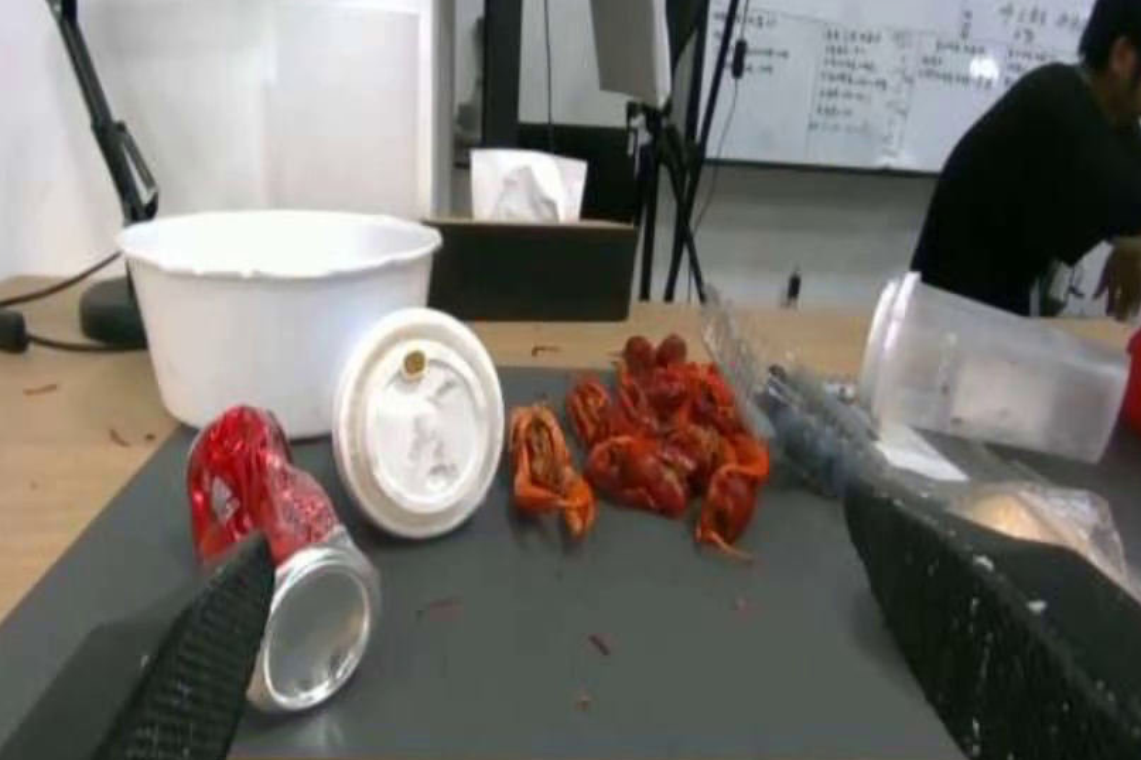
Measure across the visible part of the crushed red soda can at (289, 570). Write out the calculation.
Real size ≈ 12.5 cm
Endpoints: (233, 409), (333, 693)
Apparent size = sqrt((333 - 233)^2 + (693 - 409)^2) = 301 px
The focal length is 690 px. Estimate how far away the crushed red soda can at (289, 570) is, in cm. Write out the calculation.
Distance from the camera = focal length * real size / apparent size = 690 * 12.5 / 301 = 28.7 cm
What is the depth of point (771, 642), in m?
0.312
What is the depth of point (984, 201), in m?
1.688
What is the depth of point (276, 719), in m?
0.262
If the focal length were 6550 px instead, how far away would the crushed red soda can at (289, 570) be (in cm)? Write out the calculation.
Distance from the camera = focal length * real size / apparent size = 6550 * 12.5 / 301 = 272.0 cm
